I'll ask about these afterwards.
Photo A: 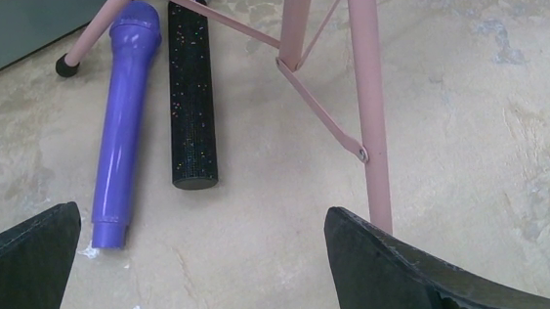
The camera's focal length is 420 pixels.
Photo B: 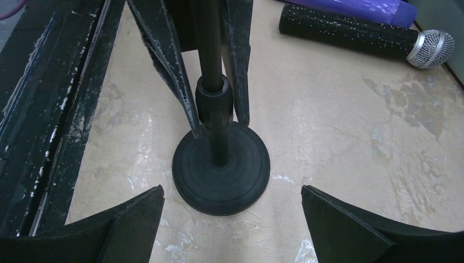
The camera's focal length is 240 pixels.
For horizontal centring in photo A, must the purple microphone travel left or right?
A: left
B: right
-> B
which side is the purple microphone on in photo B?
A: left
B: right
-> B
